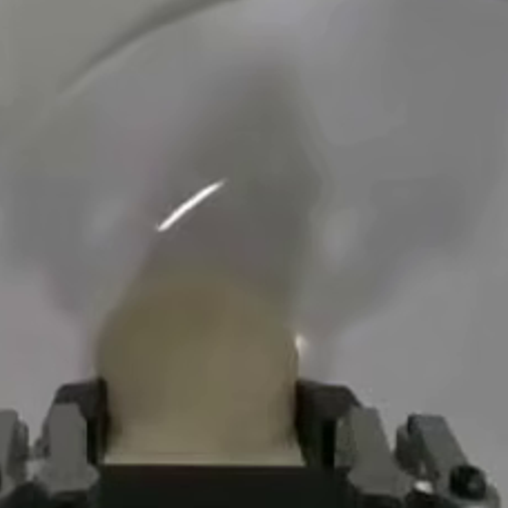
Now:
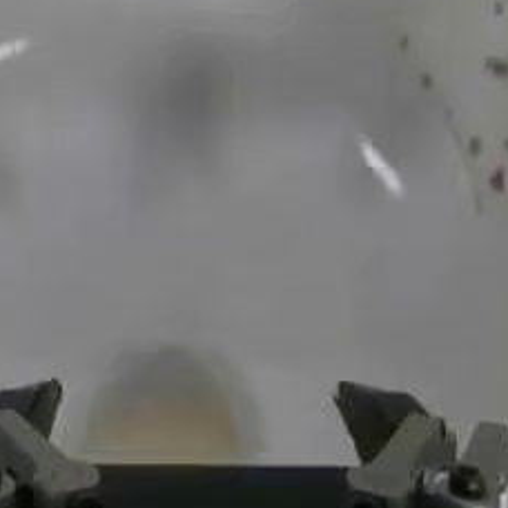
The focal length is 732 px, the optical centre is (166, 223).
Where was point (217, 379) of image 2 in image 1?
out of view
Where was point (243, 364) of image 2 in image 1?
out of view
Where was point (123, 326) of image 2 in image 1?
hidden
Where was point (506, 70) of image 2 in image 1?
out of view
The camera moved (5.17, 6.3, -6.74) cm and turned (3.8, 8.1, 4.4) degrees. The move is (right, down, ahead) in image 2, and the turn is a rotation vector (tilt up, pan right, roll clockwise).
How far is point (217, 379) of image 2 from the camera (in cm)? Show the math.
Match in image 1: out of view, so can't triangulate
Depth by eye ≈ 33.3 cm
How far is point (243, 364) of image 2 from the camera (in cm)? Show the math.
Match in image 1: out of view, so can't triangulate
Depth by eye ≈ 33.5 cm
